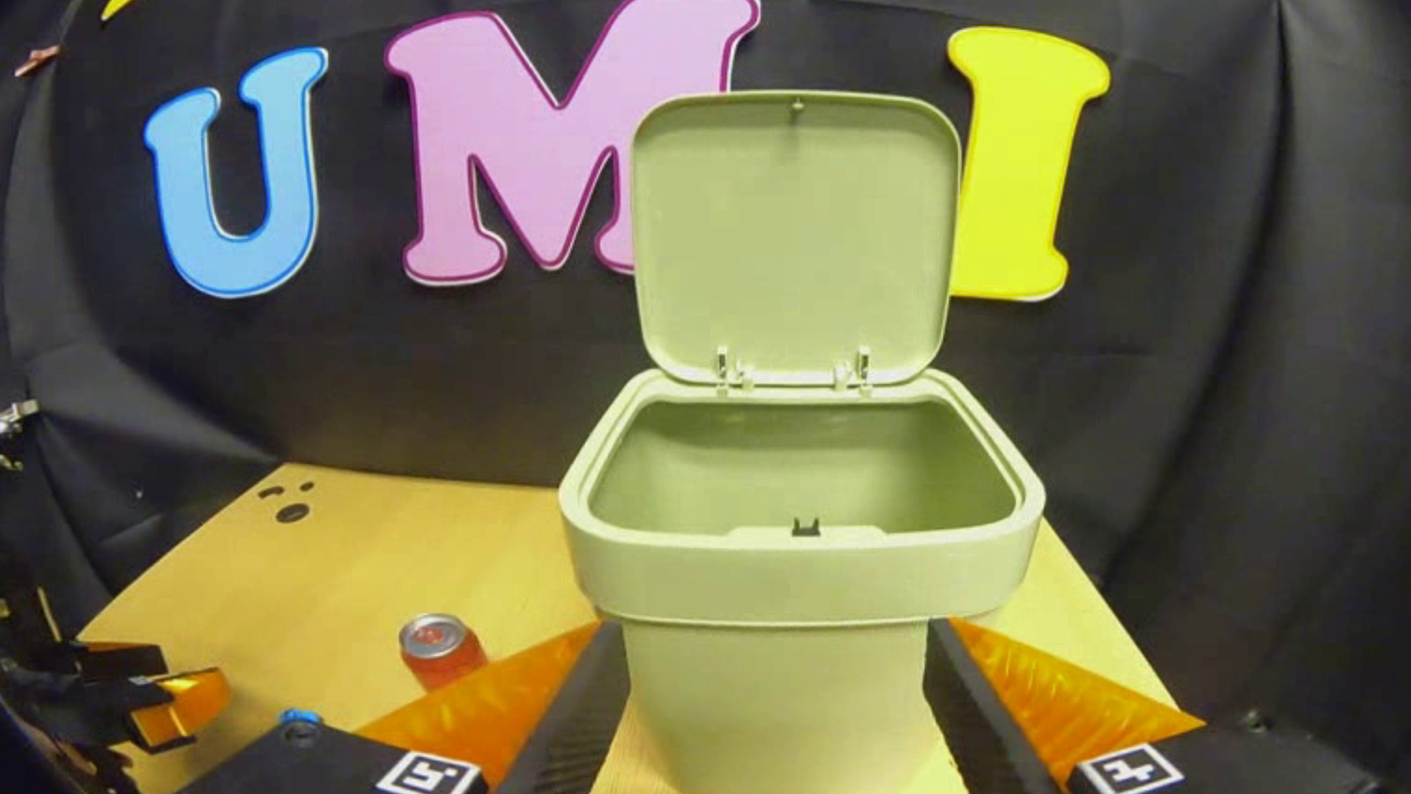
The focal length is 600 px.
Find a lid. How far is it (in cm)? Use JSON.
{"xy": [791, 179], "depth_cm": 32.3}
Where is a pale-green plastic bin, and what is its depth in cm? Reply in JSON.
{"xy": [791, 431], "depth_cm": 39.9}
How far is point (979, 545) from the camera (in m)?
0.20
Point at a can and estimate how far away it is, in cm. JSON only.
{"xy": [442, 651], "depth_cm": 31.8}
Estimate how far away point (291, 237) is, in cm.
48.5
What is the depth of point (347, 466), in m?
0.72
